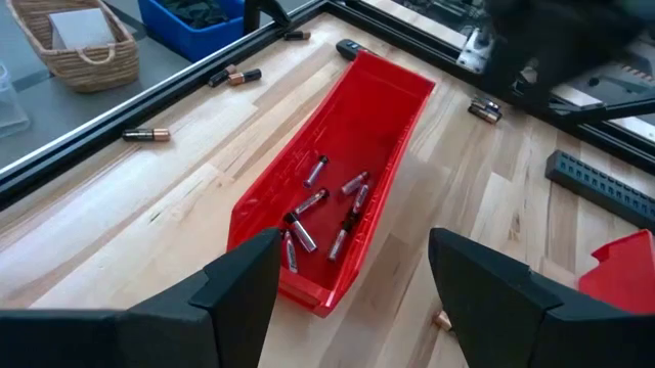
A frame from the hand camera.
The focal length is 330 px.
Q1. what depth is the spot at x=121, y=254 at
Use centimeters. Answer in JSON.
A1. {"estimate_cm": 30}

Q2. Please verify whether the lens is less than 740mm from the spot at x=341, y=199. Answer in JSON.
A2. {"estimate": true}

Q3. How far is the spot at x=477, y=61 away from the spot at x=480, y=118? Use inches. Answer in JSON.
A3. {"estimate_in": 6}

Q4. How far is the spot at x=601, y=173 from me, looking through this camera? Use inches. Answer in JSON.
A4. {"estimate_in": 20}

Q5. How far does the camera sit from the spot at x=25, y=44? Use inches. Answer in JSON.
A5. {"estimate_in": 62}

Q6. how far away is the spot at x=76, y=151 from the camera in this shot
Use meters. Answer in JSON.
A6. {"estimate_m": 0.34}

